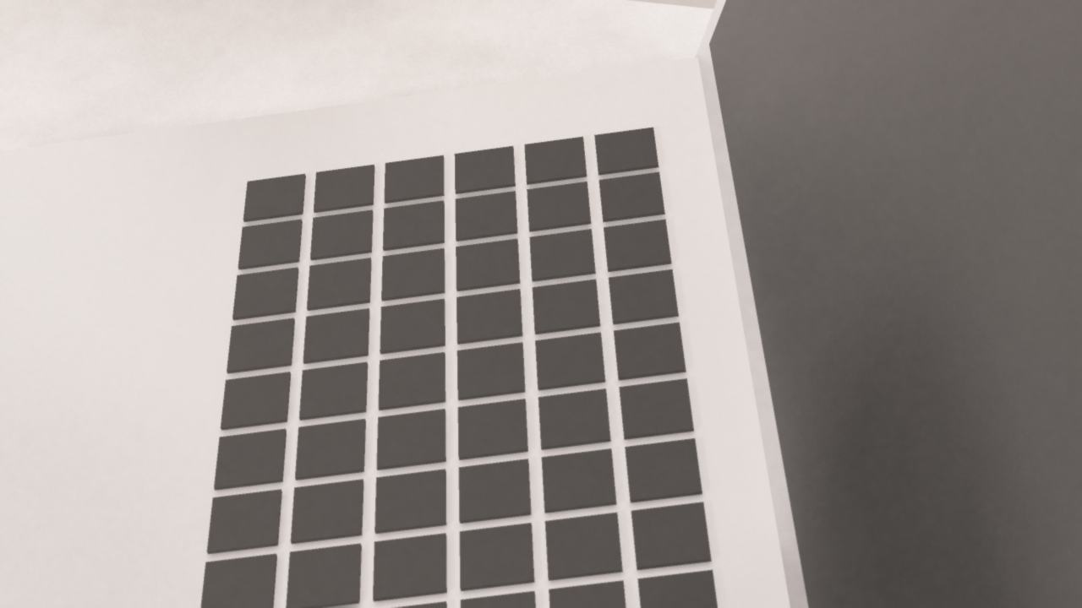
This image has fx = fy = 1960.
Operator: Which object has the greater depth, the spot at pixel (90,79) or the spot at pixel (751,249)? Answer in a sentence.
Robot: The spot at pixel (90,79) is the more distant one.
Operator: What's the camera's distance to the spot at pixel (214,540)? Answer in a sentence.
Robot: It's 438 millimetres away.
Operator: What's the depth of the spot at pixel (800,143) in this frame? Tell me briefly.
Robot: 444 millimetres, roughly.
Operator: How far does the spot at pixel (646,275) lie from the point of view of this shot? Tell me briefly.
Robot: Roughly 482 millimetres from the viewpoint.
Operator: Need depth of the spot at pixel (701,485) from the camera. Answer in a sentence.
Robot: Its depth is about 431 millimetres.
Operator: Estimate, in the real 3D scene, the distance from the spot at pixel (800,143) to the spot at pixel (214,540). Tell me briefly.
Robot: Around 160 millimetres.
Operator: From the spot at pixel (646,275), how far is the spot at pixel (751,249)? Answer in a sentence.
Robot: They're about 29 millimetres apart.
